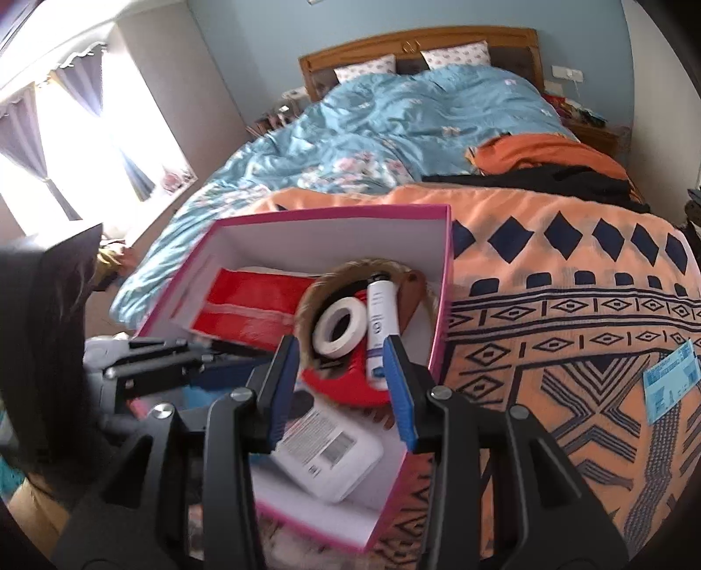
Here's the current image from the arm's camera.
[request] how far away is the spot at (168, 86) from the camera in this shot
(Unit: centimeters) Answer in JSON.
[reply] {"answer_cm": 158.1}
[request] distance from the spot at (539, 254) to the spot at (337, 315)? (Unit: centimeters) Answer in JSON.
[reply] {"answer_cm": 24.7}
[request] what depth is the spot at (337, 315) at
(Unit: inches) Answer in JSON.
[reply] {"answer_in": 10.4}
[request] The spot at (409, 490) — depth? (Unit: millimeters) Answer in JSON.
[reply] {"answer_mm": 164}
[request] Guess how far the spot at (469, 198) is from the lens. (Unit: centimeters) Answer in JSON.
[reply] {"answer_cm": 35.5}
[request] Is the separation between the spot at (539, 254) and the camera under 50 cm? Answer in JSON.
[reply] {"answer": true}
